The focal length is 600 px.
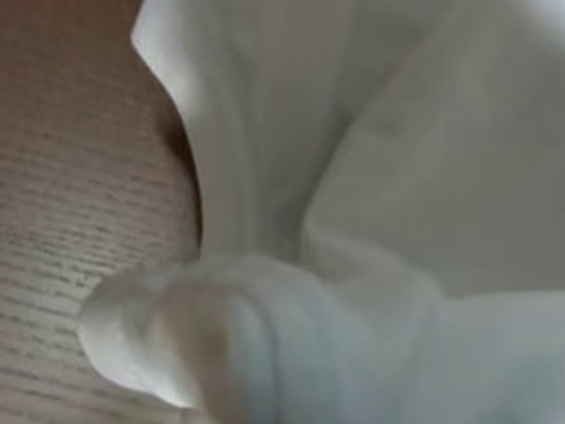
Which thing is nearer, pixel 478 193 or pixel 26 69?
pixel 26 69

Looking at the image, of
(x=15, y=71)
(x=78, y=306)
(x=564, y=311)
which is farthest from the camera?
(x=564, y=311)

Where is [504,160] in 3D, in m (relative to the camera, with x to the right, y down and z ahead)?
(0.084, -0.020, 0.220)

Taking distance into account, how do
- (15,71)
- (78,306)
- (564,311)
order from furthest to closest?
(564,311)
(78,306)
(15,71)

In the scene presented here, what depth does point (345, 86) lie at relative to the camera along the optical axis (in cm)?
20.7

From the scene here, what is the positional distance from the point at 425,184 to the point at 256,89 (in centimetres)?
7.0

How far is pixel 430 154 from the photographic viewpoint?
215 mm

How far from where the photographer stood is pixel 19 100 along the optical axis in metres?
0.20

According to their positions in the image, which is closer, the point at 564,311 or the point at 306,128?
the point at 306,128

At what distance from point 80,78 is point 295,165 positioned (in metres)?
0.07

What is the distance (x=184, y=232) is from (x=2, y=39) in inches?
3.26

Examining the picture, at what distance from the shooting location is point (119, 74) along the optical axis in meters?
0.20

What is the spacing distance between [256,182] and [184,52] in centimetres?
4.9

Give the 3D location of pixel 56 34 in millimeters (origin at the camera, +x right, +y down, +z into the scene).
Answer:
(-70, -56, 193)

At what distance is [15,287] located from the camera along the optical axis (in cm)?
21.2

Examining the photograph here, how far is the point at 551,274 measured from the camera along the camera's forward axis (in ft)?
0.77

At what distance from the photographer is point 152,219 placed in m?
0.21

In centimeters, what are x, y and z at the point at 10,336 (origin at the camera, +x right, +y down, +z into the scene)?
(-9.4, 4.3, 21.6)

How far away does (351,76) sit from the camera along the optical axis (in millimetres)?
206

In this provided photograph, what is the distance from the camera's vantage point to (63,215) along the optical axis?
208mm

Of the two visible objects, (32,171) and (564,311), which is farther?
(564,311)
